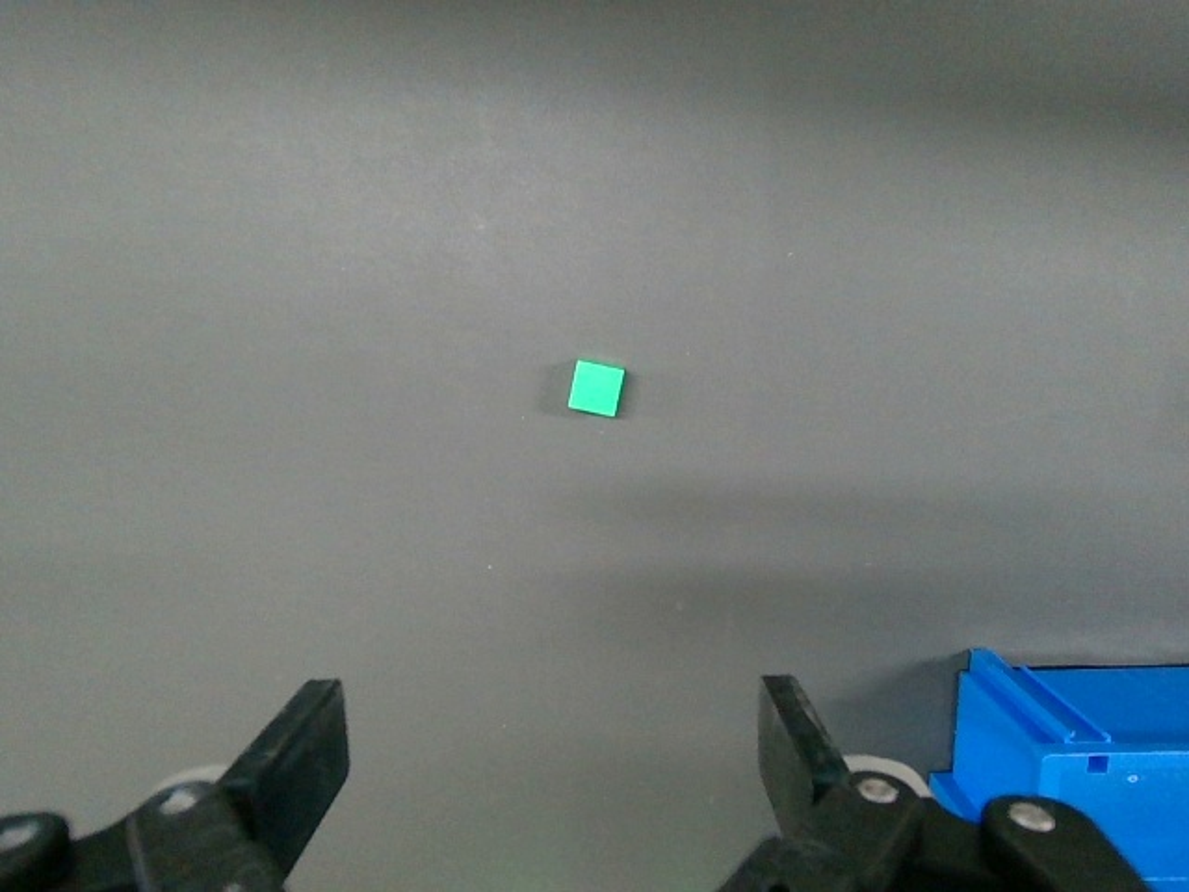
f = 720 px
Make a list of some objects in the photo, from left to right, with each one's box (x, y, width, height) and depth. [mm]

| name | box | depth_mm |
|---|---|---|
| green cube | [568, 361, 58, 57] | 545 |
| blue plastic bin | [931, 650, 258, 242] | 472 |

